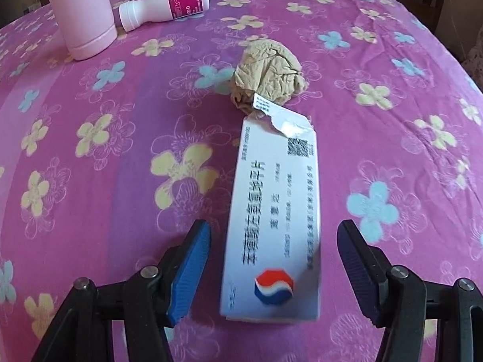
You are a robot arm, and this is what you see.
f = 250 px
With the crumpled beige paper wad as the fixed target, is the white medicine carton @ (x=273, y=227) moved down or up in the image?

up

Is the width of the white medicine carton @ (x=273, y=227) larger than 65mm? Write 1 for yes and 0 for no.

0

